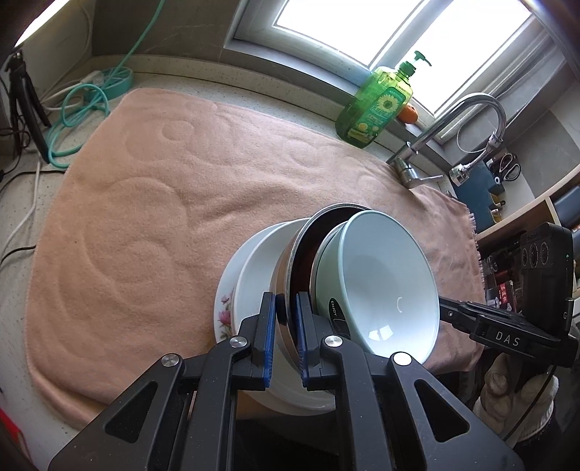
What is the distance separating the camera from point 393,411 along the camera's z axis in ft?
0.169

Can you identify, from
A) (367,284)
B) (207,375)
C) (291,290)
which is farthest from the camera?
(367,284)

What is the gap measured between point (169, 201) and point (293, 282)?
169 mm

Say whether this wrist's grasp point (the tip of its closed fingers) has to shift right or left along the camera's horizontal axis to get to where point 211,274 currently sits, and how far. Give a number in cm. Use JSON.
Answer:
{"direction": "left", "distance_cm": 7.2}

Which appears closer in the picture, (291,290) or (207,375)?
(207,375)

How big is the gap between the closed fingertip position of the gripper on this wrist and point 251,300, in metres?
0.046

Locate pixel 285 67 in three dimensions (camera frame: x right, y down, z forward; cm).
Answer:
(-0.1, -37.8, 37.9)

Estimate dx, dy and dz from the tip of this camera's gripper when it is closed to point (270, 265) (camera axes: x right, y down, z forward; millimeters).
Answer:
(-13, -14, 58)

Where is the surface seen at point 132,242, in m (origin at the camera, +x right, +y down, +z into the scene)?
(-0.151, 0.002, 0.182)

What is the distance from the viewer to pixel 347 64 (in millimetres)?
442

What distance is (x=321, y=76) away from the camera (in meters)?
0.416

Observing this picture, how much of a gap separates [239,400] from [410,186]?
0.481 meters

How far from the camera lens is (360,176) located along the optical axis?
1.219 feet

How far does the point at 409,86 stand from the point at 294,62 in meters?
0.268

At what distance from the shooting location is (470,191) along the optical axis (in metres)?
0.549

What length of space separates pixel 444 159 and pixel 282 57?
0.599 m

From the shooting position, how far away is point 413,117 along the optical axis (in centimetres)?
48.6

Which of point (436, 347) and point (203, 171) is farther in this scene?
point (436, 347)

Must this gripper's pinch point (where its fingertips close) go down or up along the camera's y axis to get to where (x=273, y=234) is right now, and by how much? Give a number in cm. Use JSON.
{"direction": "up", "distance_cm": 4.0}

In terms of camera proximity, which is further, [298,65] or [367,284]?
[298,65]

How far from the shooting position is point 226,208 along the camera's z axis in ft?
0.779

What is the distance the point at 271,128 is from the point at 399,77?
286 millimetres

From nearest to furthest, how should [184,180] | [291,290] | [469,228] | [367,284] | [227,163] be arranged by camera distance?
[291,290]
[367,284]
[184,180]
[227,163]
[469,228]

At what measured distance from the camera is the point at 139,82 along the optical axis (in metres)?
0.307

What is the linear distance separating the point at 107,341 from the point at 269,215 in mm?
223

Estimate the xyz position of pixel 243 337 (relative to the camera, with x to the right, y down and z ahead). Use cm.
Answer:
(-1.7, 3.9, 8.3)

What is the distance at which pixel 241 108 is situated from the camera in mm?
327
